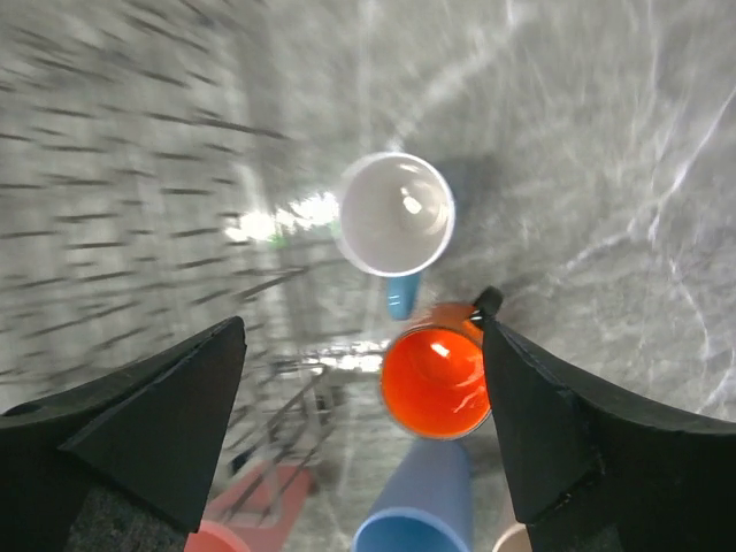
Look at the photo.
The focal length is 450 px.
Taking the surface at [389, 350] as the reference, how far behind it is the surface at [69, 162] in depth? approx. 16.2 centimeters
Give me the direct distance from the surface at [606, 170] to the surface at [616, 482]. approx. 34.1 centimeters
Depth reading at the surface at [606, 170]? approx. 35.1 centimeters
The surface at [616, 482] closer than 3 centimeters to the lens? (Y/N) N
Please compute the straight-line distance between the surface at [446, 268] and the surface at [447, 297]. approx. 2.6 centimeters
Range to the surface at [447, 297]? approx. 40.4 centimeters
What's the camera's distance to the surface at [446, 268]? approx. 39.9 centimeters
